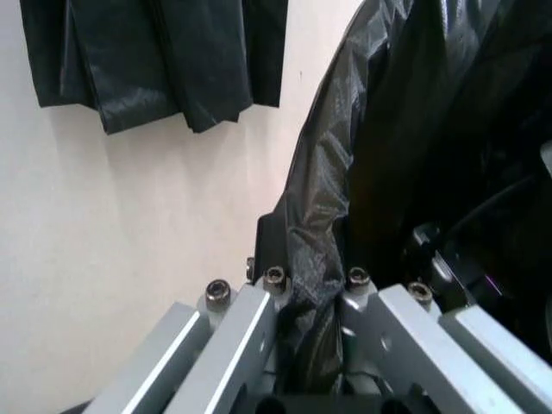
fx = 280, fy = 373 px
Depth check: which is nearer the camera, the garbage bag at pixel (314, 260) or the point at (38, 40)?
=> the garbage bag at pixel (314, 260)
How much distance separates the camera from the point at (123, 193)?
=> 381 mm
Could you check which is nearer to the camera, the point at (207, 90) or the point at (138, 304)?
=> the point at (207, 90)
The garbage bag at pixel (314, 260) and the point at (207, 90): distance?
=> 296 mm
